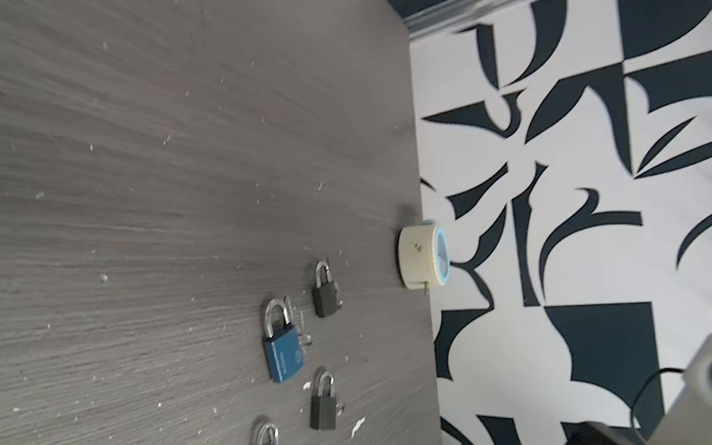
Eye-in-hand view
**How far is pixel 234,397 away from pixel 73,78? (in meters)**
approximately 0.227 m

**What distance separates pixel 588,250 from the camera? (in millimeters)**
approximately 732 mm

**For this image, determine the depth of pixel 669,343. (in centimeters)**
approximately 67.8 cm

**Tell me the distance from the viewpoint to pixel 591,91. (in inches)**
approximately 29.7 in

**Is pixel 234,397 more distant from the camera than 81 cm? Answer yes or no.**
no

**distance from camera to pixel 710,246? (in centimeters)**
approximately 67.4 cm

